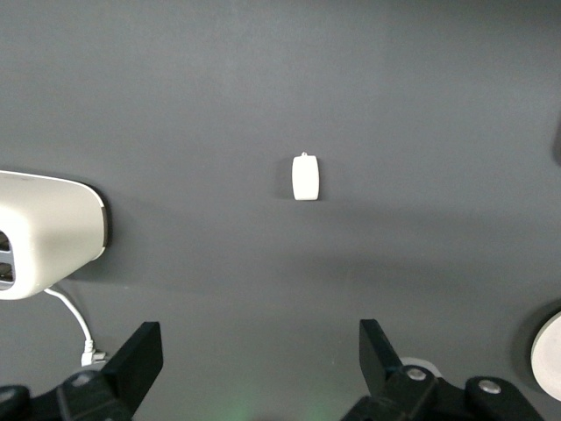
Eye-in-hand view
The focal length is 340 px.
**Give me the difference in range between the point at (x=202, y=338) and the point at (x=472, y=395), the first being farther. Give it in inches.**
Approx. 20.2 in

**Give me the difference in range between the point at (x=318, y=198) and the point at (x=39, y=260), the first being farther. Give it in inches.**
Approx. 4.4 in

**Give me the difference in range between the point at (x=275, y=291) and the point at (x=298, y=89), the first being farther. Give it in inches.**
Approx. 3.6 in

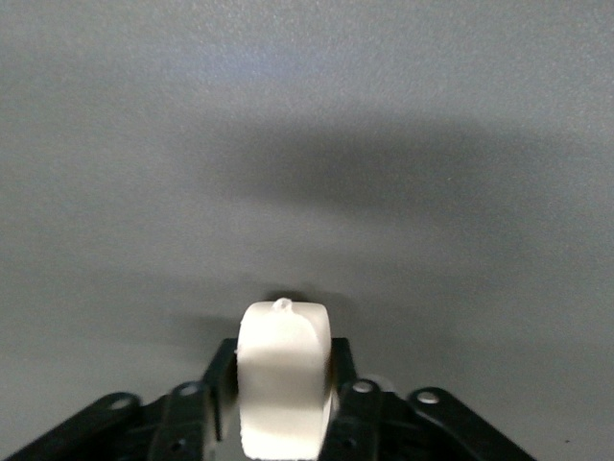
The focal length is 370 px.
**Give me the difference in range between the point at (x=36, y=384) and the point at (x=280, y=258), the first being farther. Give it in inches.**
Approx. 1.4 in

